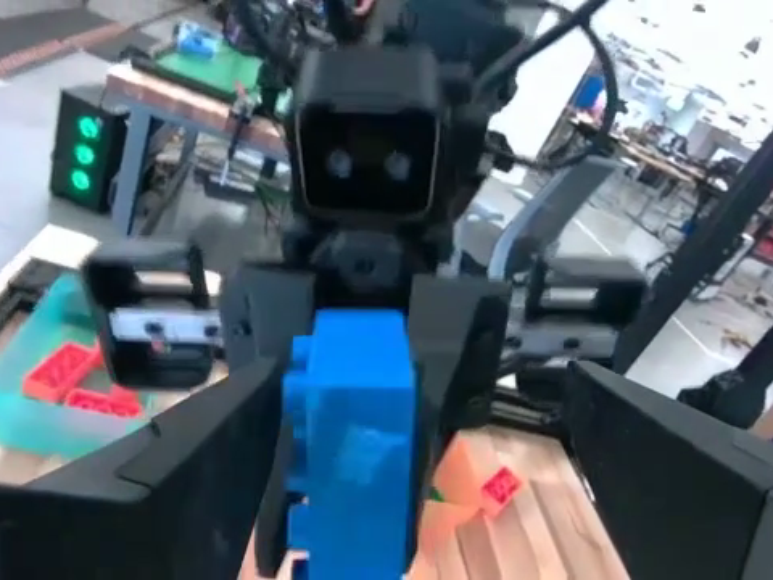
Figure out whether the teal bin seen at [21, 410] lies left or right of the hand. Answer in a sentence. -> That's left.
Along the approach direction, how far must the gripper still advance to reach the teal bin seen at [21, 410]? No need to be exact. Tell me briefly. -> Around 26 cm to go.
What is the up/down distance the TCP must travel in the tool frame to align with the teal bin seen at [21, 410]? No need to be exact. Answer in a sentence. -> It's 17 cm down.
